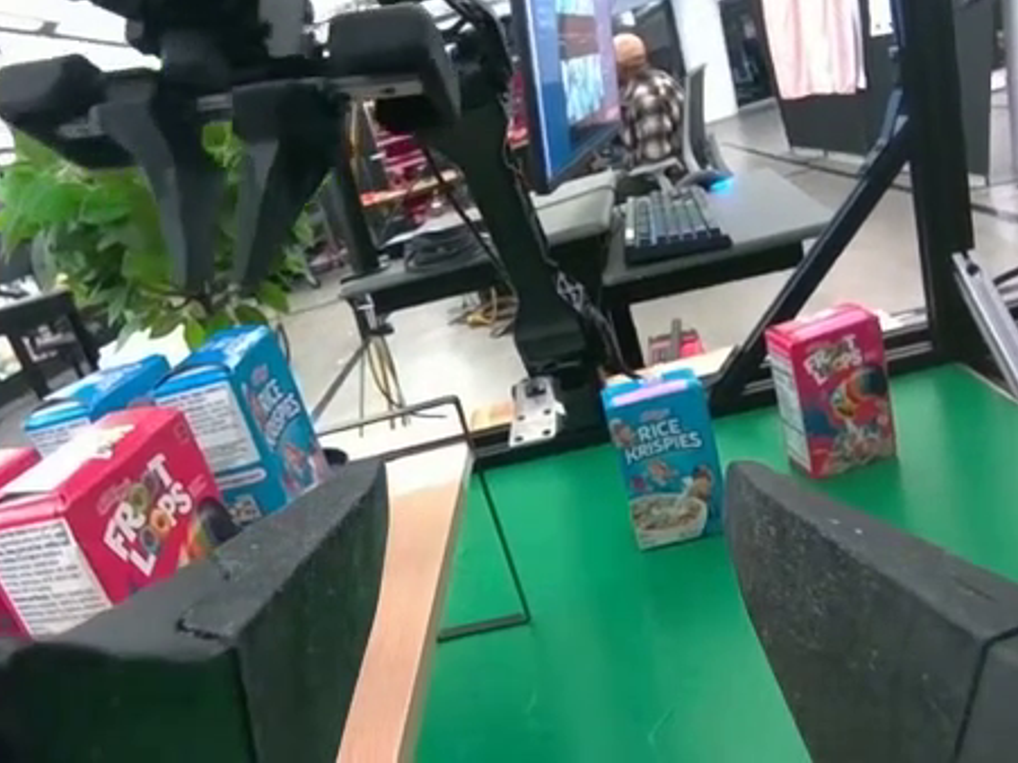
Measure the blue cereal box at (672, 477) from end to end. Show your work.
Actual size ≈ 12.8 cm
Opposite edges: (648, 377), (687, 537)
Size in the image = √((687 - 648)² + (537 - 377)²) = 165 px
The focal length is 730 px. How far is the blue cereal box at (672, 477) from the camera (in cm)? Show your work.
Depth = focal length · actual size / size in the image = 730 · 12.8 / 165 = 56.6 cm
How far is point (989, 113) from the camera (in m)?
3.769
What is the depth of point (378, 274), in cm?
125.5
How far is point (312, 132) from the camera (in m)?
0.295
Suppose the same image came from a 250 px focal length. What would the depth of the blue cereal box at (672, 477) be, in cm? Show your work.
Depth = focal length · actual size / size in the image = 250 · 12.8 / 165 = 19.4 cm
